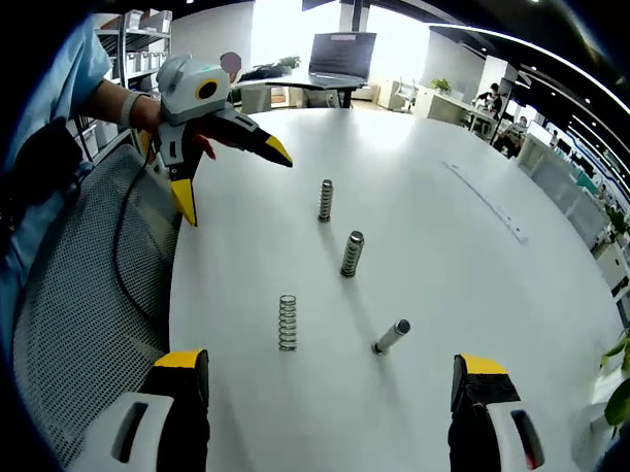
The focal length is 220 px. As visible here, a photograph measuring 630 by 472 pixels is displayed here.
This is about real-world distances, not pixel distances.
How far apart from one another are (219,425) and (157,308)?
6.16 inches

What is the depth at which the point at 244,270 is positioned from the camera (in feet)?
0.757

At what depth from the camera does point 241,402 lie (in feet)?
0.447

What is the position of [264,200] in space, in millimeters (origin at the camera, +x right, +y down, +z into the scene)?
(-75, -53, 317)

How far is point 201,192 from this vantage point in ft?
1.092

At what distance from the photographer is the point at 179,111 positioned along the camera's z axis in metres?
0.173

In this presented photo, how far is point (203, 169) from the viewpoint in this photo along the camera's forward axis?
0.388 meters

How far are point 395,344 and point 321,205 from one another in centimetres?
18.2

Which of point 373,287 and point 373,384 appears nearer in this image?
point 373,384

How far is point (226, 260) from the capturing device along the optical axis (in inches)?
9.41

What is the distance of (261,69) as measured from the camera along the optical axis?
2.131 metres

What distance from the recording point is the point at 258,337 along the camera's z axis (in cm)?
18.0

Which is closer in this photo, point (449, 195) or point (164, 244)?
point (164, 244)

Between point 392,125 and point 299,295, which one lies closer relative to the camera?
point 299,295

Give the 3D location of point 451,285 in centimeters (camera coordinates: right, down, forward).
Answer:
(16.4, 5.8, 22.3)

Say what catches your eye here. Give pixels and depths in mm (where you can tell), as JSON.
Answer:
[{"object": "mesh chair", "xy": [78, 331]}, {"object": "loose spring", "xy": [289, 322], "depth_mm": 191}, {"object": "bare pin", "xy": [392, 337], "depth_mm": 142}]

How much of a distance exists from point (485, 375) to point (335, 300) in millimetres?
161

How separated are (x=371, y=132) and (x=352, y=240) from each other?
0.486 metres
